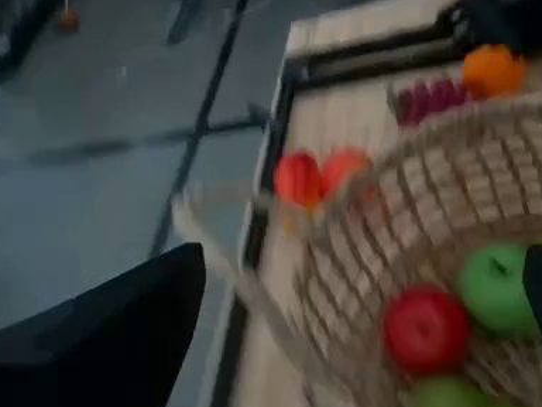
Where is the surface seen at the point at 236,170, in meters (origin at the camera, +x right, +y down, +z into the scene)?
(-0.146, -0.148, 2.060)

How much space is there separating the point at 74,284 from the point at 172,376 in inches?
88.56

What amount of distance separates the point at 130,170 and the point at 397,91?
78.48 inches

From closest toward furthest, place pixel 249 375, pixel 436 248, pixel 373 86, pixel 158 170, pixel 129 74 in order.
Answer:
pixel 436 248, pixel 249 375, pixel 373 86, pixel 158 170, pixel 129 74

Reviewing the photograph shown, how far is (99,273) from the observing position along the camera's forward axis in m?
2.12

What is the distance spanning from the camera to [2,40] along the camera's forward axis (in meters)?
3.72

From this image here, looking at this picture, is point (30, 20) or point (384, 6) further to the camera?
point (30, 20)

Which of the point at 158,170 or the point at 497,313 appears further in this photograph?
the point at 158,170

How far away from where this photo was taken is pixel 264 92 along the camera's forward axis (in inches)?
88.39

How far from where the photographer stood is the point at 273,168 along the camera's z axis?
0.68 m

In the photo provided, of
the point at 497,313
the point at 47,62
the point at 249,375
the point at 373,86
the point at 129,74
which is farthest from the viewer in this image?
the point at 47,62

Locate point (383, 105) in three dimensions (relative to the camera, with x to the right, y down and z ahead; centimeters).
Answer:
(16.3, -14.2, 64.3)

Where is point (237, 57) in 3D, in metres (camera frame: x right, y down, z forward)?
(-0.174, -0.797, 2.513)

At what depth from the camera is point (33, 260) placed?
2390 millimetres

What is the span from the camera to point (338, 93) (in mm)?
698

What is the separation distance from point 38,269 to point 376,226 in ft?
7.42

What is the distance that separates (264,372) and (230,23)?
2.56 metres

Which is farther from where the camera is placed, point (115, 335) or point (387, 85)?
point (387, 85)

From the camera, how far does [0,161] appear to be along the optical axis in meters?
3.08

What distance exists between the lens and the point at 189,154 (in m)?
2.27

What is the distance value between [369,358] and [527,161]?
0.24 meters

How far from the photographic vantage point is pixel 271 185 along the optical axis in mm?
662

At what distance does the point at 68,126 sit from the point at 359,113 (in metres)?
2.68
